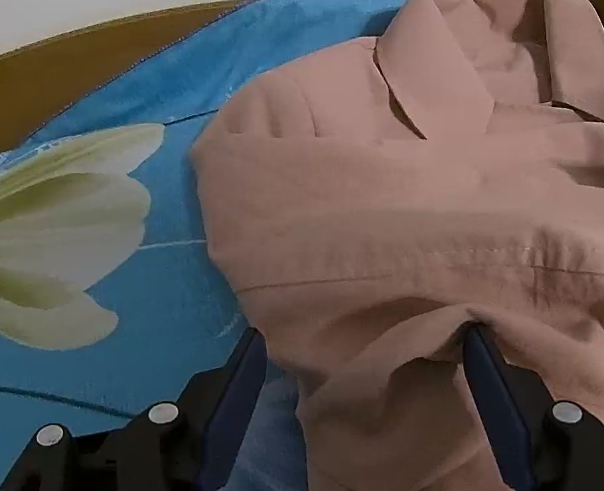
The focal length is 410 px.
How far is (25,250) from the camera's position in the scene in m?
0.185

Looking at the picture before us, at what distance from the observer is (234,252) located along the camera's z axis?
6.20 inches

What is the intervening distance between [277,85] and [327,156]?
0.061m

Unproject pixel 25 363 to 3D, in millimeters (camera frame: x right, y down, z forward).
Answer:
(-129, 54, 151)

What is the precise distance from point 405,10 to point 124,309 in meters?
0.232

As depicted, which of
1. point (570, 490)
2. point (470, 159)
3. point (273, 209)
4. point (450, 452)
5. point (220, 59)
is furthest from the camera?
point (220, 59)

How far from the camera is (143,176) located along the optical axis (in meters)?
0.215

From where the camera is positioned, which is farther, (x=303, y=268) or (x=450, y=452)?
(x=303, y=268)

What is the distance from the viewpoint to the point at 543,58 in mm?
249

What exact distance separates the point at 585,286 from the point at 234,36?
0.924ft

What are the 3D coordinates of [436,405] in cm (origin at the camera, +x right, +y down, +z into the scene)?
(3.9, 4.9, 11.1)

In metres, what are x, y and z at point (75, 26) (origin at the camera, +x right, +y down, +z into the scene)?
(-0.188, -0.169, 0.255)

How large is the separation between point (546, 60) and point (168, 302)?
304 millimetres

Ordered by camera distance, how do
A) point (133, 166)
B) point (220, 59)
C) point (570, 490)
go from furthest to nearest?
1. point (220, 59)
2. point (133, 166)
3. point (570, 490)

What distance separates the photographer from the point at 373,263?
0.131m

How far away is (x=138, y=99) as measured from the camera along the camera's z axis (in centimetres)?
29.8

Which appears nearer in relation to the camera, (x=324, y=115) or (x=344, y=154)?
(x=344, y=154)

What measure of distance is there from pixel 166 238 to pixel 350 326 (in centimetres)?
10.6

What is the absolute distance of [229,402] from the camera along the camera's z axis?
89mm

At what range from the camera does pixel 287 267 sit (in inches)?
5.64

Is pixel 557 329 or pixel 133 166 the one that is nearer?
pixel 557 329

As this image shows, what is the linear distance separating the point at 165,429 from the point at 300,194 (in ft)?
0.365

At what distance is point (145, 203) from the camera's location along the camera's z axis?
0.204m
